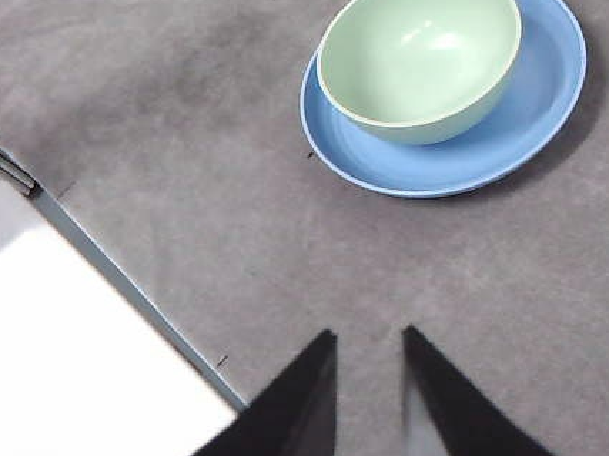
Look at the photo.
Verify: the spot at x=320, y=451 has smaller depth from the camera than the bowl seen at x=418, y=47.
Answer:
yes
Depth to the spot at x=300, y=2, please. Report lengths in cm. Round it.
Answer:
Close to 55 cm.
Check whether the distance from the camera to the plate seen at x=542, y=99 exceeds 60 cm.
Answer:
no
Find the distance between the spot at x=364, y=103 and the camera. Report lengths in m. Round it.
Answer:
I'd estimate 0.44 m.
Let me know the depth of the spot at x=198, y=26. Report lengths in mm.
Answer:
The depth is 581 mm.
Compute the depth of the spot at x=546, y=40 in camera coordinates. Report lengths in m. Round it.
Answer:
It's about 0.43 m away.
